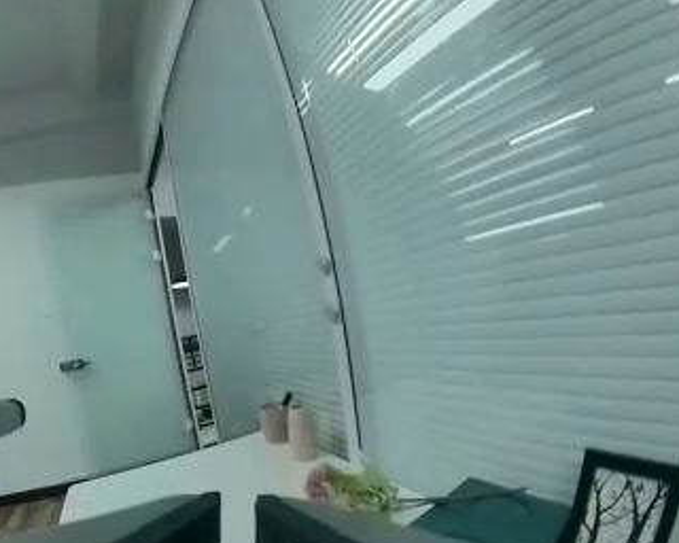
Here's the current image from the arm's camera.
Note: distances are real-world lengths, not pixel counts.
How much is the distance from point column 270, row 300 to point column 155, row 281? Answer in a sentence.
The vector from point column 270, row 300 to point column 155, row 281 has a length of 1837 millimetres.
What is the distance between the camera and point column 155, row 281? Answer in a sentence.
From where the picture was taken, point column 155, row 281 is about 2231 millimetres away.
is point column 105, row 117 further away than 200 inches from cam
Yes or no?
No
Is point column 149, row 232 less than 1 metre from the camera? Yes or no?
No
